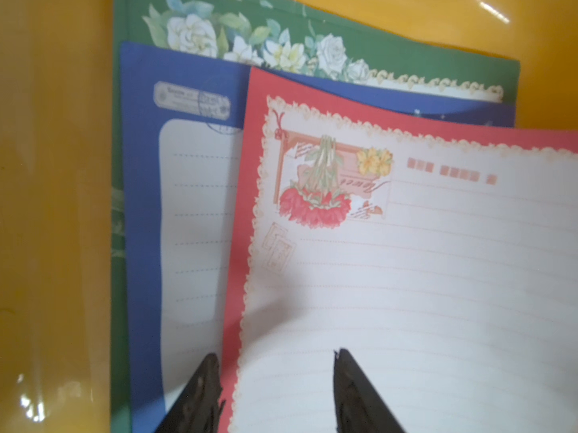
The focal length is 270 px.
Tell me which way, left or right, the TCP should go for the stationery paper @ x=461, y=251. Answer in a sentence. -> From the hand's current position, the stationery paper @ x=461, y=251 is to the right.
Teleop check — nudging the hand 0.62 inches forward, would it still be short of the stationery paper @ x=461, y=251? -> Yes
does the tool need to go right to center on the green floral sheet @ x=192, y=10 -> No
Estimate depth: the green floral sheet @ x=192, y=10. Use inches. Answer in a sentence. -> The distance from the camera to the green floral sheet @ x=192, y=10 is 3 inches.
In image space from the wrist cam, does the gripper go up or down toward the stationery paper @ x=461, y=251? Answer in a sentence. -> Aiming the end effector at the stationery paper @ x=461, y=251 requires, in the camera image, a move up.
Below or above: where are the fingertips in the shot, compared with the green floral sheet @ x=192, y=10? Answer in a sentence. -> In the shot, the fingertips are below the green floral sheet @ x=192, y=10.
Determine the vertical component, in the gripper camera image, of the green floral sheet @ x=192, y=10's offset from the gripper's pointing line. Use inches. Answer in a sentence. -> Aligning the fingers with the green floral sheet @ x=192, y=10, as seen in the wrist camera, takes a vertical move of 4 inches up.
